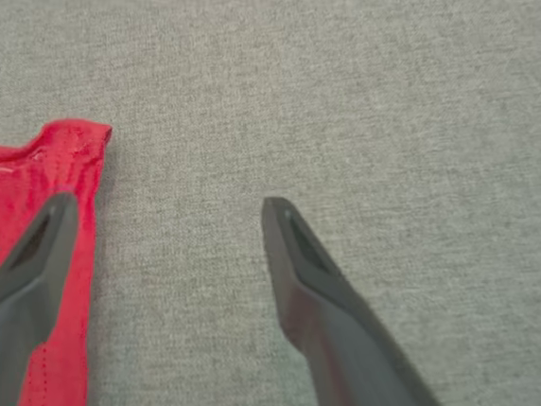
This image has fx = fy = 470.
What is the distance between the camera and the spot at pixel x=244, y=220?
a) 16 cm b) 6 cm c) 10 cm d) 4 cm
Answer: a
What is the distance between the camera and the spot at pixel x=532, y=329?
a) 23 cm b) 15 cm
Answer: b
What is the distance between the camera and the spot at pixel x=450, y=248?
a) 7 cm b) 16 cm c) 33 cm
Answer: b
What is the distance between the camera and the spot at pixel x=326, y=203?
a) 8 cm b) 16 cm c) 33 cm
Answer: b
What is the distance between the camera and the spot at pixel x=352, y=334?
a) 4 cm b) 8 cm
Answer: b
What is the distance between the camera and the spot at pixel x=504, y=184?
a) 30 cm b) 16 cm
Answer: b
